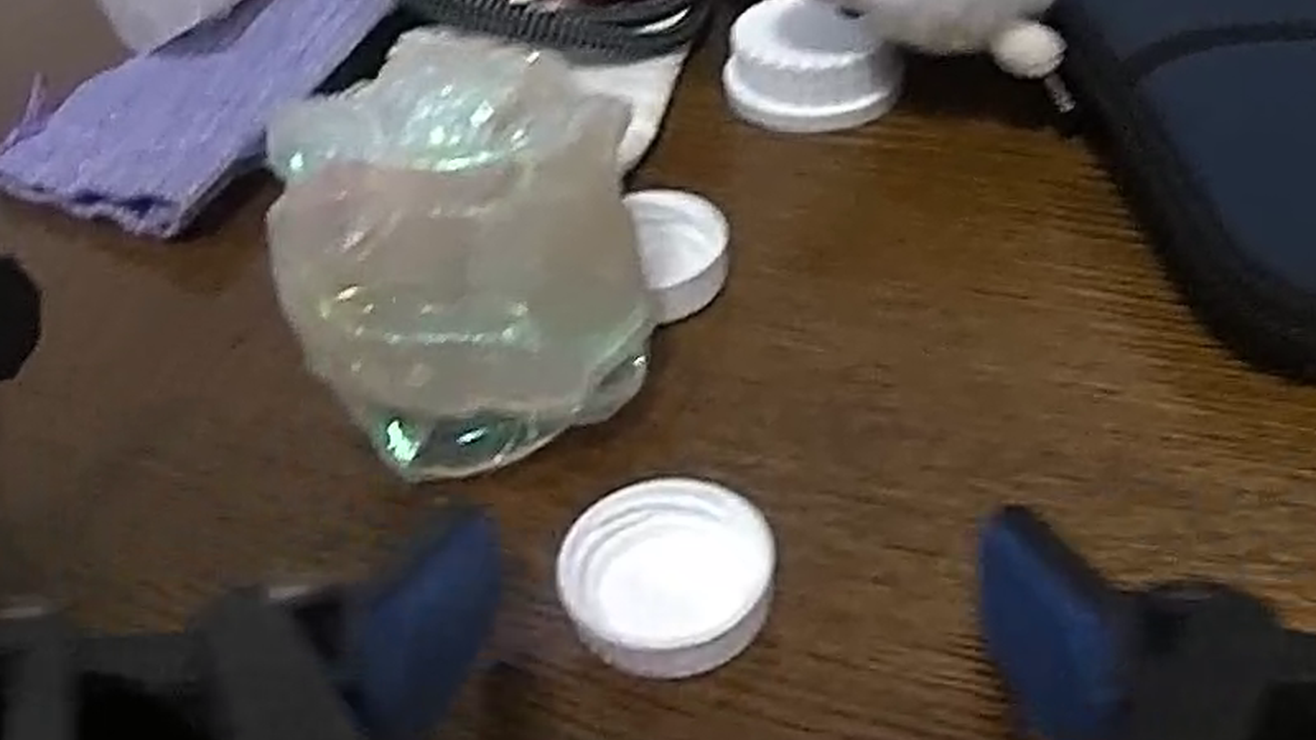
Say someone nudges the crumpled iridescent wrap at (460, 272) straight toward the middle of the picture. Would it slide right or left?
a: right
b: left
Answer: a: right
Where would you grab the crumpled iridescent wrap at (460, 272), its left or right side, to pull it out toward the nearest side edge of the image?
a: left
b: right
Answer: a: left
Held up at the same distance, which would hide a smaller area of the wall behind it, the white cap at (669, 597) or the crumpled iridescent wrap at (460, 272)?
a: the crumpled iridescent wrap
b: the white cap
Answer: b: the white cap
